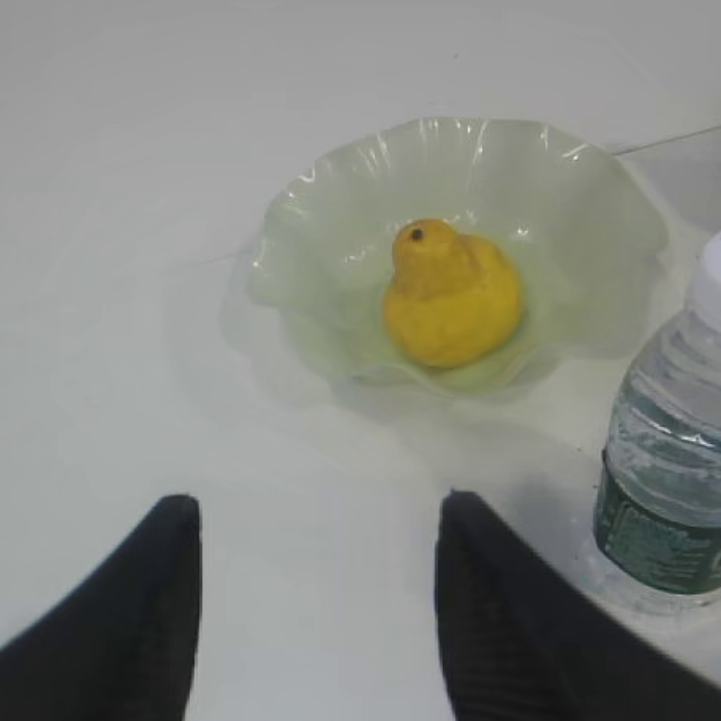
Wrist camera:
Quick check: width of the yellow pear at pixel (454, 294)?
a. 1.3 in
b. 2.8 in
b.
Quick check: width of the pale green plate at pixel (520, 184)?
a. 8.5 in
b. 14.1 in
a.
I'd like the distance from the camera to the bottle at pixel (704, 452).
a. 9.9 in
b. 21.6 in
a.
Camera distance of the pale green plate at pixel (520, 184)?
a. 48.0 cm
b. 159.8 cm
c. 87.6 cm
a.
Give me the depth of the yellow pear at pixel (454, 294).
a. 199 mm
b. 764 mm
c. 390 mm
c.
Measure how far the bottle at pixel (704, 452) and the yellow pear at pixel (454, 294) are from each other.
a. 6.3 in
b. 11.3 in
a.
